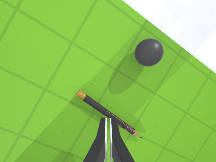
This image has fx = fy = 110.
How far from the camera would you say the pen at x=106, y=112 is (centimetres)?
13.2 cm
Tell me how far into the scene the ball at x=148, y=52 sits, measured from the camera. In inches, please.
4.3 in
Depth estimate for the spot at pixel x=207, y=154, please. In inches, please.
7.0 in
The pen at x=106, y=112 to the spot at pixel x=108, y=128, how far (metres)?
0.025 m
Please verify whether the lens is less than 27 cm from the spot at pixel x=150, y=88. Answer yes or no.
yes
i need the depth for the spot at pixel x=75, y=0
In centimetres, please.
11.7 cm
